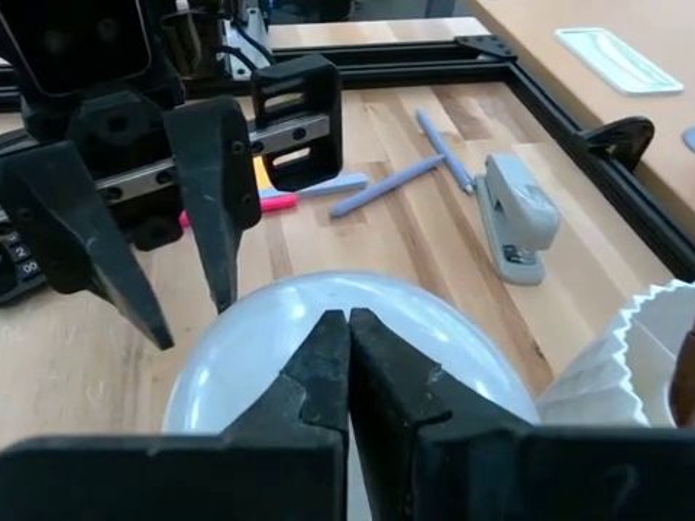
1. Is point (159,374) located more distant from the camera compared to point (629,70)? (yes/no)
no
2. Is point (642,185) located more distant from the camera compared to point (550,366)? (yes/no)
yes
3. Is point (201,197) located more distant from the camera compared to point (125,382)? (yes/no)
no
4. how far is it point (550,366) to point (125,382)
Tell me briefly.
Between point (550,366) and point (125,382), the distance is 24.1 cm.
